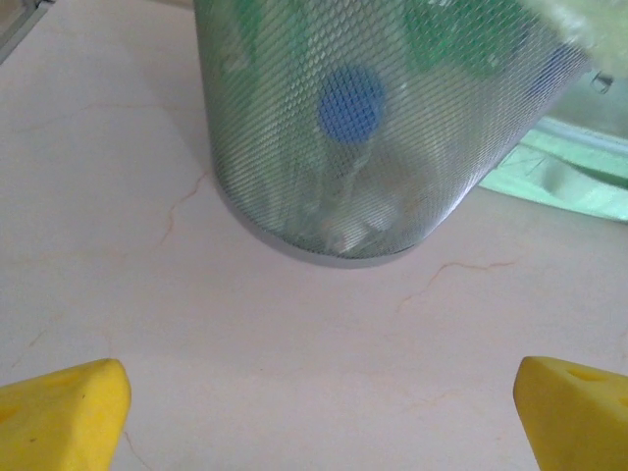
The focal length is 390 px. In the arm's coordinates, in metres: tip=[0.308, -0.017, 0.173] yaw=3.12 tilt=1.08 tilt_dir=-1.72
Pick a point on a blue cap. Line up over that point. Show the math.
Blue cap: at (352, 103)
Going straight down, the gripper lands at: (258, 453)
Offset right in the picture ≈ 0.016 m
Offset up in the picture ≈ 0.115 m
Picture right, in the arm's axes = (cos(yaw), sin(yaw)) = (cos(3.12), sin(3.12)) = (-1.000, 0.022)
Picture up, in the arm's axes = (-sin(yaw), cos(yaw)) = (-0.022, -1.000)
Move = offset right · picture right + offset up · picture up = 0.016 · (-1.000, 0.022) + 0.115 · (-0.022, -1.000) = (-0.019, -0.115) m
New position = tip + move = (0.308, -0.017) + (-0.019, -0.115) = (0.289, -0.132) m
Distance to move = √((-0.019)² + (-0.115)²) = 0.117 m
Lined up already (within 0.02 m)? 0.117 ≥ 0.02, so no
